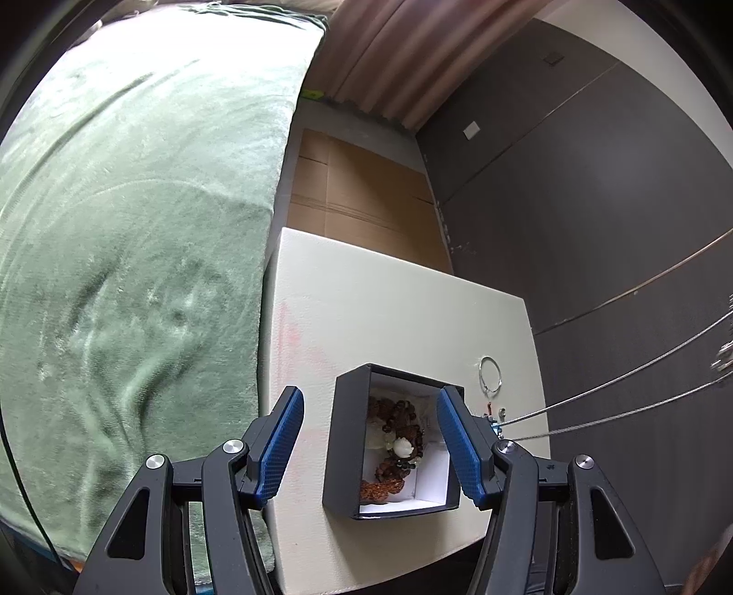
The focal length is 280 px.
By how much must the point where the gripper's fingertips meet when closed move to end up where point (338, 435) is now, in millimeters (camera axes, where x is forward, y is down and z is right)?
(78, 58, -24)

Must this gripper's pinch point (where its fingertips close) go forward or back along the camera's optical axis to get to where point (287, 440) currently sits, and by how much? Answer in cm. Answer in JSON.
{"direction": "back", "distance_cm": 3.9}

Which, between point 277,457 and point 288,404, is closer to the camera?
point 277,457

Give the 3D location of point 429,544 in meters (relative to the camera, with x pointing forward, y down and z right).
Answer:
(0.221, 0.240, 0.065)

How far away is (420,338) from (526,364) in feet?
0.758

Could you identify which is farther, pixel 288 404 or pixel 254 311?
pixel 254 311

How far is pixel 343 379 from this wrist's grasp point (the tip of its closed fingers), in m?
0.105

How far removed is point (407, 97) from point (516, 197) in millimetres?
890

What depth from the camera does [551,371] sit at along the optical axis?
703 millimetres

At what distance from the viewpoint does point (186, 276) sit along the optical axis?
0.205 metres

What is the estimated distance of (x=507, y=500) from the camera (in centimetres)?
5.3

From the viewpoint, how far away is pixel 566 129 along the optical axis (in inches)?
25.62

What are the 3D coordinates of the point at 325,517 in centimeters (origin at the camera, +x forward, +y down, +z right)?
(19.2, 16.8, -3.6)

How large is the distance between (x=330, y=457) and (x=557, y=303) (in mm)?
804

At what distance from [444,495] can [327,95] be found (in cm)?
168.3

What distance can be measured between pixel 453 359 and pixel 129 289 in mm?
353

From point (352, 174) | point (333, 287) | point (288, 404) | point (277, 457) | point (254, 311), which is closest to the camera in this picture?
point (277, 457)

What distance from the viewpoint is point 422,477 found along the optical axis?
0.792 feet

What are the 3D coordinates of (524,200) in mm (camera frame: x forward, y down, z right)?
(845, -426, 563)

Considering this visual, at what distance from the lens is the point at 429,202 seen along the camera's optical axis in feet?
4.131

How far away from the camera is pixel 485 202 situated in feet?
3.321

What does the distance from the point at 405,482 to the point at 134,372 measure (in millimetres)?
259

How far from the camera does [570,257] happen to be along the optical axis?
68.2 cm

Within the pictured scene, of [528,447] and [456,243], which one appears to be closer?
[528,447]

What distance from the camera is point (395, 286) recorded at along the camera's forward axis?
0.325 m

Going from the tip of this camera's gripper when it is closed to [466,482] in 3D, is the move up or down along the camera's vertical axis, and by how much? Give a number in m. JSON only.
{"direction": "down", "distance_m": 0.017}

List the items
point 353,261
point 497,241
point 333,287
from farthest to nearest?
point 497,241 > point 353,261 > point 333,287
